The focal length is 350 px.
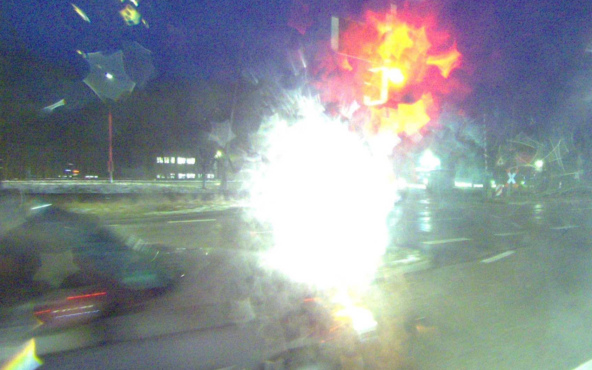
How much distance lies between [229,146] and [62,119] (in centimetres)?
3272

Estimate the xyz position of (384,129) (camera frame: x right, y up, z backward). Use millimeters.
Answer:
(1554, 938, -5978)

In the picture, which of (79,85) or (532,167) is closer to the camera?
(532,167)

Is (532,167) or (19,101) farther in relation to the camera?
(19,101)

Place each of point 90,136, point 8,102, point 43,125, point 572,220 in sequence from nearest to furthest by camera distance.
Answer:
point 572,220, point 8,102, point 43,125, point 90,136

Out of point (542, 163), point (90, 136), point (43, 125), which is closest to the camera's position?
point (542, 163)

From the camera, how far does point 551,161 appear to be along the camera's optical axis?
21843 millimetres

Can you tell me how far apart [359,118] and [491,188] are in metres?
20.9

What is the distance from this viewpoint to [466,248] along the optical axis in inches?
288

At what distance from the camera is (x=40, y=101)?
138 feet

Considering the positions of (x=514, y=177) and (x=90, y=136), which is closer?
(x=514, y=177)

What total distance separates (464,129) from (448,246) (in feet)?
64.7

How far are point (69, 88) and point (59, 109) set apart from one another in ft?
13.9

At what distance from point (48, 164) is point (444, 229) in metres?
47.7

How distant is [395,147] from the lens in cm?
598

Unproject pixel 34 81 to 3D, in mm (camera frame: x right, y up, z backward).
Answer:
(-30308, 11561, -40531)

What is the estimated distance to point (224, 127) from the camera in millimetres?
27866

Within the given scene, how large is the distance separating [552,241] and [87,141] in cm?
5367

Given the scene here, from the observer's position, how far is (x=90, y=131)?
48449 millimetres

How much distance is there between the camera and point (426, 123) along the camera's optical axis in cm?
581

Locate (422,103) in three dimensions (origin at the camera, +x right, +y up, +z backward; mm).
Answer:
(2143, 1324, -5780)

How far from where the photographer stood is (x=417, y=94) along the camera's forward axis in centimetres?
572

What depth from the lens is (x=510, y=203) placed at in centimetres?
2315
